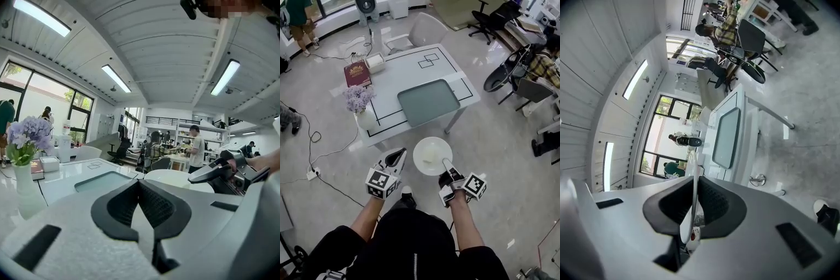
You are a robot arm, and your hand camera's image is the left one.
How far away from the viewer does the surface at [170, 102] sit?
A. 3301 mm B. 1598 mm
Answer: A
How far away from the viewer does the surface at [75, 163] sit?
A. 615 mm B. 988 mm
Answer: A
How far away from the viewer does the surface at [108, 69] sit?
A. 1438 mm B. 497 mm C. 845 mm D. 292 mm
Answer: A
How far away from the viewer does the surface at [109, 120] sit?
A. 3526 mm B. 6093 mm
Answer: A
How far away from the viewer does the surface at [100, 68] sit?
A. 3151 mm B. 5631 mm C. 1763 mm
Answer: C
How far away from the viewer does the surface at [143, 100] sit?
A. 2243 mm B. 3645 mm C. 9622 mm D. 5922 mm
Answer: B
